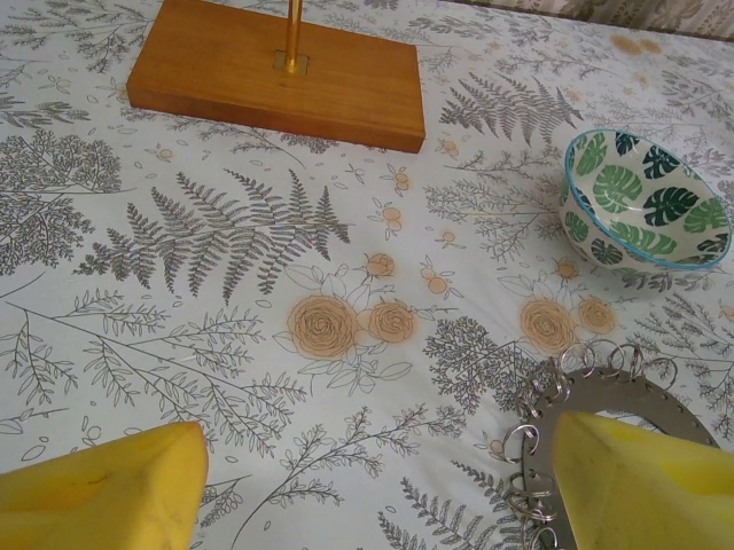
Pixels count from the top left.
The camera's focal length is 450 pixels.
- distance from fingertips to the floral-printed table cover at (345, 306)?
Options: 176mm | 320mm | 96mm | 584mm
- 176mm
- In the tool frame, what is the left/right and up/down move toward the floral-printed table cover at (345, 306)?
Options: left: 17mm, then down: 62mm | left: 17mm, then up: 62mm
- left: 17mm, then down: 62mm
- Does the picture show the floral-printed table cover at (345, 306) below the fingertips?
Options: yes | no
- no
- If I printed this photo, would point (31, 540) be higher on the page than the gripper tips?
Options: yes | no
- no
